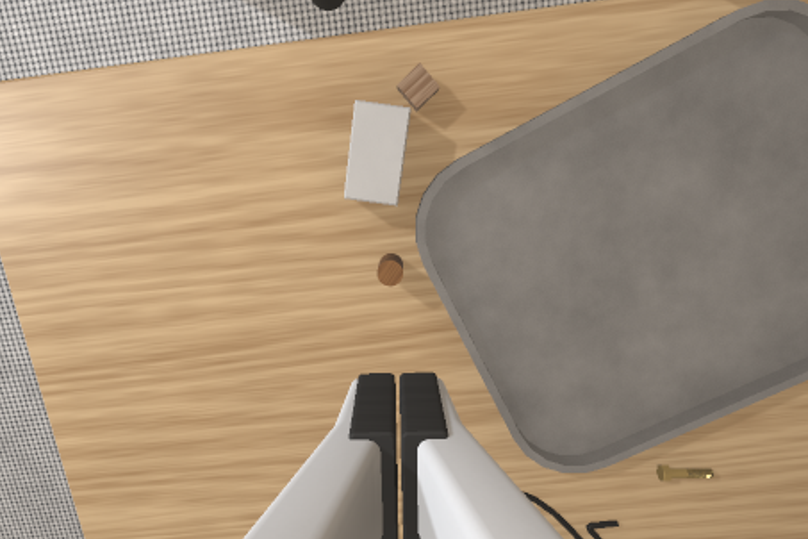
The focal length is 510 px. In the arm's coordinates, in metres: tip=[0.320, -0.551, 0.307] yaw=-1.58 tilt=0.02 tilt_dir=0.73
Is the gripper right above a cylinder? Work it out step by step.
Cylinder: at (389, 270)
Where the gripper would land: (399, 249)
Error right in the image ≈ -0.008 m
Error up in the image ≈ -0.009 m
Image right, in the arm's axes = (cos(yaw), sin(yaw)) = (cos(-1.58), sin(-1.58)) = (-0.009, -1.000)
Image up, in the arm's axes = (-sin(yaw), cos(yaw)) = (1.000, -0.009)
Move = error right × image right + error up × image up = -0.008 × (-0.009, -1.000) + (-0.009) × (1.000, -0.009) = (-0.009, 0.008) m
Target = tip + move = (0.320, -0.551) + (-0.009, 0.008) = (0.311, -0.543) m
Length of the move = √((-0.009)² + 0.008²) = 0.012 m
Lined up (within 0.02 m)? 0.012 < 0.02, so yes
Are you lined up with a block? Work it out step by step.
Block: at (377, 152)
Where the gripper would land: (399, 249)
Error right in the image ≈ -0.015 m
Error up in the image ≈ 0.071 m
Image right, in the arm's axes = (cos(yaw), sin(yaw)) = (cos(-1.58), sin(-1.58)) = (-0.009, -1.000)
Image up, in the arm's axes = (-sin(yaw), cos(yaw)) = (1.000, -0.009)
Move = error right × image right + error up × image up = -0.015 × (-0.009, -1.000) + 0.071 × (1.000, -0.009) = (0.071, 0.014) m
Target = tip + move = (0.320, -0.551) + (0.071, 0.014) = (0.391, -0.537) m
Length of the move = √(0.071² + 0.014²) = 0.072 m
Lined up (within 0.02 m)? 0.072 ≥ 0.02, so no
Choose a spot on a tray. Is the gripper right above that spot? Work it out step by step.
Tray: at (673, 240)
Where the gripper would land: (399, 249)
Error right in the image ≈ 0.204 m
Error up in the image ≈ 0.004 m
Image right, in the arm's axes = (cos(yaw), sin(yaw)) = (cos(-1.58), sin(-1.58)) = (-0.009, -1.000)
Image up, in the arm's axes = (-sin(yaw), cos(yaw)) = (1.000, -0.009)
Move = error right × image right + error up × image up = 0.204 × (-0.009, -1.000) + 0.004 × (1.000, -0.009) = (0.002, -0.204) m
Target = tip + move = (0.320, -0.551) + (0.002, -0.204) = (0.322, -0.755) m
Length of the move = √(0.002² + (-0.204)²) = 0.204 m
Lined up (within 0.02 m)? 0.204 ≥ 0.02, so no
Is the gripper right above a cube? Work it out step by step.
Cube: at (418, 88)
Where the gripper would land: (399, 249)
Error right in the image ≈ 0.014 m
Error up in the image ≈ 0.112 m
Image right, in the arm's axes = (cos(yaw), sin(yaw)) = (cos(-1.58), sin(-1.58)) = (-0.009, -1.000)
Image up, in the arm's axes = (-sin(yaw), cos(yaw)) = (1.000, -0.009)
Move = error right × image right + error up × image up = 0.014 × (-0.009, -1.000) + 0.112 × (1.000, -0.009) = (0.112, -0.015) m
Target = tip + move = (0.320, -0.551) + (0.112, -0.015) = (0.432, -0.566) m
Length of the move = √(0.112² + (-0.015)²) = 0.113 m
Lined up (within 0.02 m)? 0.113 ≥ 0.02, so no
